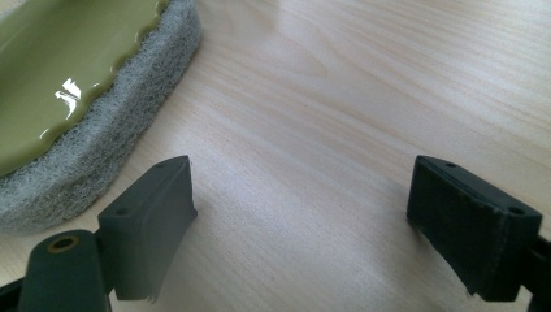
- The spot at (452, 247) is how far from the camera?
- Around 7.2 centimetres.
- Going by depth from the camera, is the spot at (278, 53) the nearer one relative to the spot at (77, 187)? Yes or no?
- no
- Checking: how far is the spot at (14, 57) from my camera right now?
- 9.9 centimetres from the camera.
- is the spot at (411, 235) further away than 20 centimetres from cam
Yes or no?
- no
